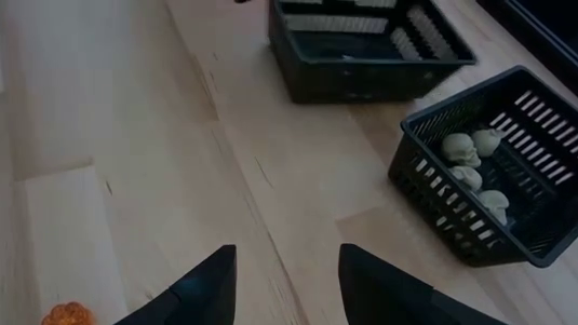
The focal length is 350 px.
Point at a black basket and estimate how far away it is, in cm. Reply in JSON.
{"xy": [539, 167], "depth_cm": 28.8}
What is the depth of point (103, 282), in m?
0.191
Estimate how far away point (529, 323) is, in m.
0.225
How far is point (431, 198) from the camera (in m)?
0.232
